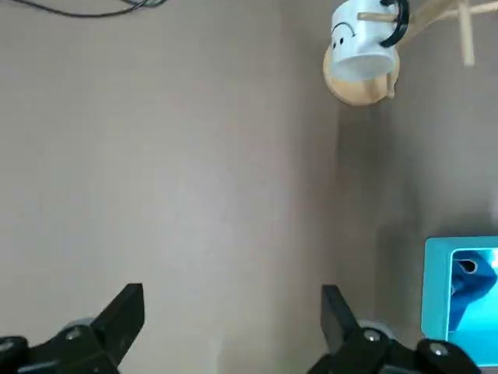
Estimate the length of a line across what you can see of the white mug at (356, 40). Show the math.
True size ≈ 8.8 cm
Opposite edges: (331, 40), (398, 40)
Size in the image = 398 - 331 = 67 px
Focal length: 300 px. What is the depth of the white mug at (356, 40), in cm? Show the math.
Distance from the camera = focal length * true size / size in the image = 300 * 8.8 / 67 = 39.4 cm
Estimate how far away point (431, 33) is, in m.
0.60
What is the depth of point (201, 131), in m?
0.63
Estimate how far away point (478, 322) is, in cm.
66.8
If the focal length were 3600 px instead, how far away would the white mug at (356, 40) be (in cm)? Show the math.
Distance from the camera = focal length * true size / size in the image = 3600 * 8.8 / 67 = 472.8 cm
